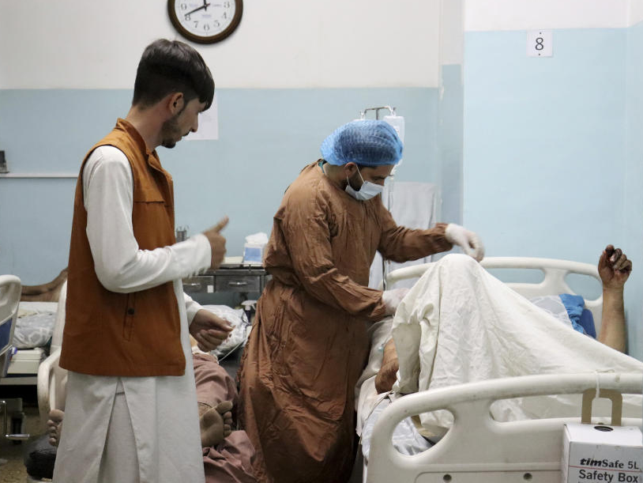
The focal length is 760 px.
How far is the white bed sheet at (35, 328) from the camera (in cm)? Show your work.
Edge pixels: (35, 302), (35, 348)
Real size ≈ 25.2 cm
Apparent size = 348 - 302 = 46 px
Distance = focal length · real size / apparent size = 760 · 25.2 / 46 = 416.3 cm
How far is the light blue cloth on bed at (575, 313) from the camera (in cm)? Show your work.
Edge pixels: (572, 294), (592, 337)
Real size ≈ 19.9 cm
Apparent size = √((592 - 572)² + (337 - 294)²) = 47 px
Distance = focal length · real size / apparent size = 760 · 19.9 / 47 = 321.8 cm
